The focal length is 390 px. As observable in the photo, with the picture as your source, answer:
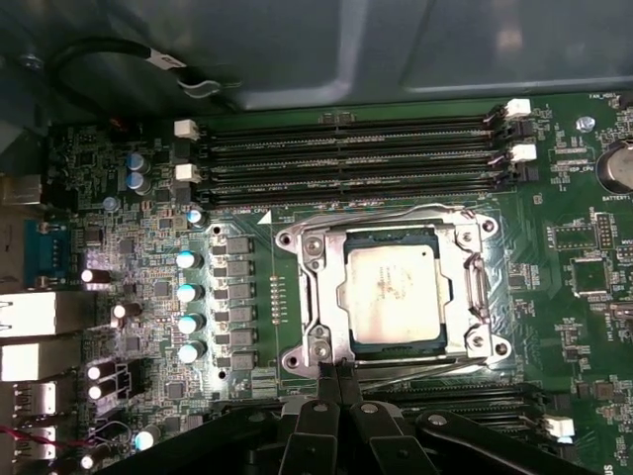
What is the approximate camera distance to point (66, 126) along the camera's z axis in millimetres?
190

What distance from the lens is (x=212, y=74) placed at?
16.3 cm

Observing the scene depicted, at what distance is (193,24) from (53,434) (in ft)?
0.559

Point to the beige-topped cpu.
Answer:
[389, 292]

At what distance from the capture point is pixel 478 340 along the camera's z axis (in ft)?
0.560

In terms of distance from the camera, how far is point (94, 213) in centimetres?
18.5

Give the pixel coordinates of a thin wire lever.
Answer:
[431,369]

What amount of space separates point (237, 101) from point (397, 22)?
0.084 m

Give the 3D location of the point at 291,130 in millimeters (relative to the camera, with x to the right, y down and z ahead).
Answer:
(-11, -54, 184)

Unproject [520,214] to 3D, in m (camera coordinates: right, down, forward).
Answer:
(0.096, -0.014, 0.182)

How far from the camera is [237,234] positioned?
0.183m

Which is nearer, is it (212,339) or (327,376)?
(327,376)

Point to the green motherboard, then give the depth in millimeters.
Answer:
(148, 198), 185 millimeters

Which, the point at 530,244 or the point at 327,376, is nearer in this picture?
the point at 327,376

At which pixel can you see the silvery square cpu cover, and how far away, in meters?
(475, 286), 0.173 meters

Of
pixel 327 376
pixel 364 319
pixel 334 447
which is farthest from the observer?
pixel 364 319

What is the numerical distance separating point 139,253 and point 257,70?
0.098m

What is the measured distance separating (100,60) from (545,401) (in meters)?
0.218

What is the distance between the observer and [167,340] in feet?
0.585

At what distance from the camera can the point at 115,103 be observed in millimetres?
173

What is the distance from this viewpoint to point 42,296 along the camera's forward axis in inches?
5.97
